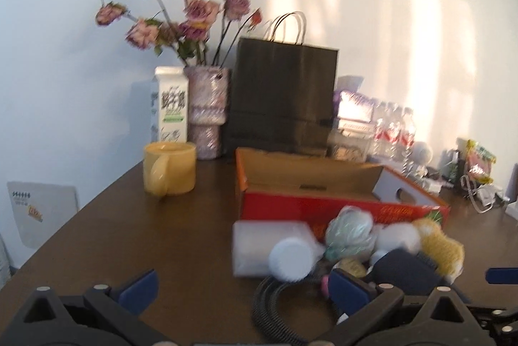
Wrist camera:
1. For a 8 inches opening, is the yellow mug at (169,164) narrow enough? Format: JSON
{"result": true}
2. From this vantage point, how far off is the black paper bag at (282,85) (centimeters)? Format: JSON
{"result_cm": 60.4}
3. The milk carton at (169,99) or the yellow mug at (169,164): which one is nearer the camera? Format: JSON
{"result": "yellow mug"}
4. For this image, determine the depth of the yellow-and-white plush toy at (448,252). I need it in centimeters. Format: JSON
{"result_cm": 25.3}
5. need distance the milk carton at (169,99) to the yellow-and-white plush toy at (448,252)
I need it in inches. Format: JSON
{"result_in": 23.7}
